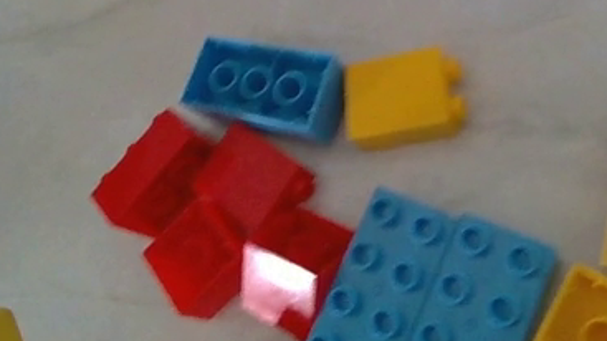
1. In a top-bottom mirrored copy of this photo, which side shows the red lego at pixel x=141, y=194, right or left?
left
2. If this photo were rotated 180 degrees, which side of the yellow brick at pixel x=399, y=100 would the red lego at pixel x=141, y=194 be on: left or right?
right
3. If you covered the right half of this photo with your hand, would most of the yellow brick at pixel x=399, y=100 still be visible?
no
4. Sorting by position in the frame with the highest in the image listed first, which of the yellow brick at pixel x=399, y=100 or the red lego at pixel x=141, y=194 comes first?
the yellow brick
